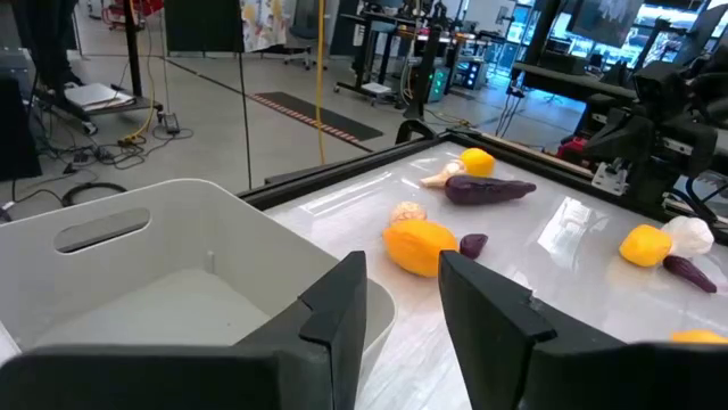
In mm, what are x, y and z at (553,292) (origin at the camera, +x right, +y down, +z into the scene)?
(193, 86, 381)

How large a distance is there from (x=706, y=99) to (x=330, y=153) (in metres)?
2.560

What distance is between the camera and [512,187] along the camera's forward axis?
0.549m

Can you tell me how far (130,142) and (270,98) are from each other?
1.738 m

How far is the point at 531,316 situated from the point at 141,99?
10.778 feet

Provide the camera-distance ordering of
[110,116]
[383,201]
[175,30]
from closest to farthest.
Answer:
[383,201] → [110,116] → [175,30]

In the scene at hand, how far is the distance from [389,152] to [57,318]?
48.2 centimetres

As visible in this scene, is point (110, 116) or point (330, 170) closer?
point (330, 170)

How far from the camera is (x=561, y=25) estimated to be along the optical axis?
3.925 feet

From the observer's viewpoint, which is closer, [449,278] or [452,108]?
[449,278]

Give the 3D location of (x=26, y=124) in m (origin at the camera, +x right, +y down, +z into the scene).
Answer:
(-1.680, -0.415, 1.803)

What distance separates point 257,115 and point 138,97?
95.8 cm

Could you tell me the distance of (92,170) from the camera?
6.771 feet

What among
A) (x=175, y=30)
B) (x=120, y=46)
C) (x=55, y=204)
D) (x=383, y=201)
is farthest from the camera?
(x=175, y=30)

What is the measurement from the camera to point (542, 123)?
440.1cm

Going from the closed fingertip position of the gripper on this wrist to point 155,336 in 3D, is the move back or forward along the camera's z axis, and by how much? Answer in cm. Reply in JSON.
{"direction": "forward", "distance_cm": 13.8}

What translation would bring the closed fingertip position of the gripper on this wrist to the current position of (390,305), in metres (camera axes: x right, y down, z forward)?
(0.003, 0.035, 0.098)

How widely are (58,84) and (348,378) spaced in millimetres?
3169

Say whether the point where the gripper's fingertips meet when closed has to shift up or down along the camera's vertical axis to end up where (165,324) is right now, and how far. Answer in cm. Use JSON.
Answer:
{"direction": "down", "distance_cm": 6.2}

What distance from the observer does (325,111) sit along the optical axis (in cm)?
387.4

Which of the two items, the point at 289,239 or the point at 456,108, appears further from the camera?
the point at 456,108

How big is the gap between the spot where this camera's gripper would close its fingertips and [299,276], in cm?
15.4

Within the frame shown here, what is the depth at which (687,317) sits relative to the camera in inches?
15.14

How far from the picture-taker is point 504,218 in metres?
0.513

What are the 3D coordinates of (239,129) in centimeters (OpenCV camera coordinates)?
(-104.6, -65.2, 301.6)

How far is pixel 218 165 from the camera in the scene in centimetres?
238.7

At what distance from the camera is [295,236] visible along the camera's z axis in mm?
243
